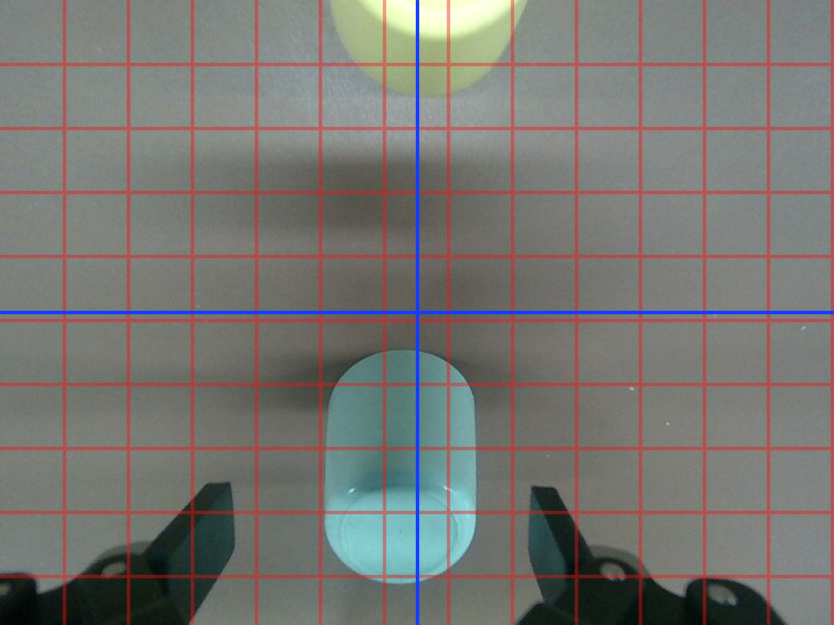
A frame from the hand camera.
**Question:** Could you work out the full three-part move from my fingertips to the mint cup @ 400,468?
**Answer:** 0.4 centimetres to the right, 0.4 centimetres up, 1.4 centimetres forward.

